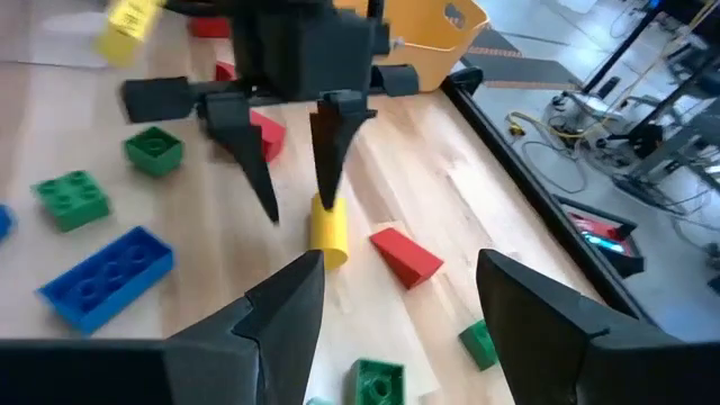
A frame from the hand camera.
Q: Want the blue block near (x=88, y=294) closer to the image centre? Push it from which side, right or left?
A: left
Q: Suppose someone exchanges the positions of the yellow plastic cylinder near (x=329, y=221) and the green block near (x=73, y=198); where would the green block near (x=73, y=198) sit relative to the yellow plastic cylinder near (x=329, y=221) in the photo, left or right?
A: right
Q: If objects were handed over in order from the top of the image to the bottom, which of the blue block near (x=88, y=294) or the yellow plastic cylinder near (x=329, y=221) would be handed over last?
A: the blue block
Q: Starting at the blue block near (x=88, y=294) and applying the offset to the yellow plastic cylinder near (x=329, y=221) twice, on which side of the yellow plastic cylinder near (x=329, y=221) do you land, left or right?
A: right
Q: Going from the top of the image toward the bottom, which do you get to later: the green block near (x=73, y=198) or the blue block near (x=88, y=294)?
A: the blue block
